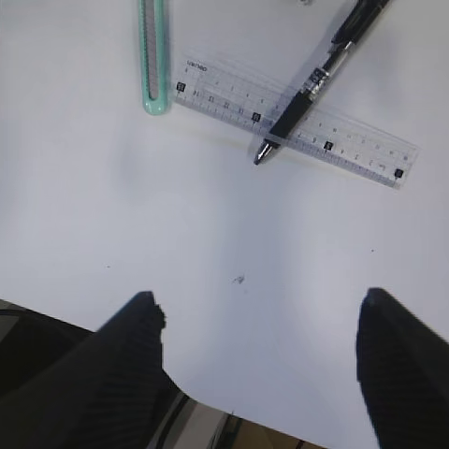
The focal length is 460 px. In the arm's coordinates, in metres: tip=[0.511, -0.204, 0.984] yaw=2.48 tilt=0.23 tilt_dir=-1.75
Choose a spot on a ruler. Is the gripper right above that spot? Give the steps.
Ruler: at (300, 122)
Spot straight below the gripper: (280, 180)
Offset right in the image ≈ 0.013 m
Offset up in the image ≈ 0.039 m
Image right, in the arm's axes = (cos(yaw), sin(yaw)) = (cos(2.48), sin(2.48)) = (-0.789, 0.614)
Image up, in the arm's axes = (-sin(yaw), cos(yaw)) = (-0.614, -0.789)
Move = offset right × image right + offset up × image up = 0.013 × (-0.789, 0.614) + 0.039 × (-0.614, -0.789) = (-0.034, -0.023) m
Target = tip + move = (0.511, -0.204) + (-0.034, -0.023) = (0.477, -0.227) m
Length of the move = √((-0.034)² + (-0.023)²) = 0.041 m
Lined up (within 0.02 m)? 0.041 ≥ 0.02, so no
